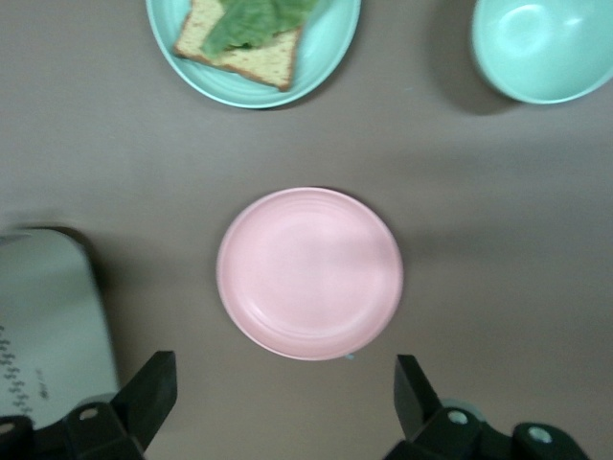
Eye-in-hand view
How wide must the gripper open to fit around the pink plate near (309, 263)? Report lengths in inches. Round it. -> 8 inches
Not the pixel distance, the real one: how far is the light blue plate near (329, 33) from the pink plate near (309, 263)? Report lengths in inches. Round it. -> 9 inches
Which is more close to camera, the pink plate near (309, 263) or the light blue plate near (329, 33)? -> the light blue plate
